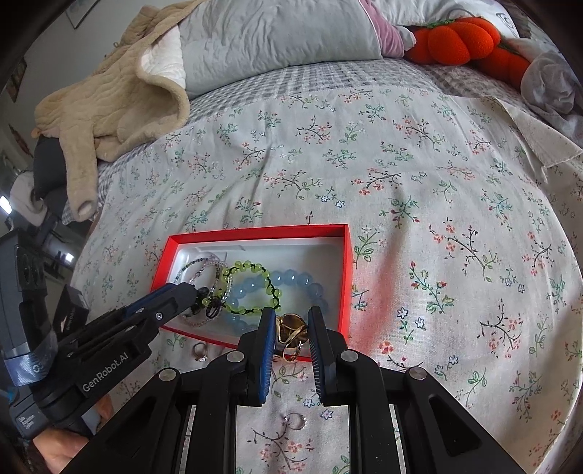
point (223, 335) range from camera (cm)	15.4
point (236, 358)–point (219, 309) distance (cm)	9.1
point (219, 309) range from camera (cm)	16.0
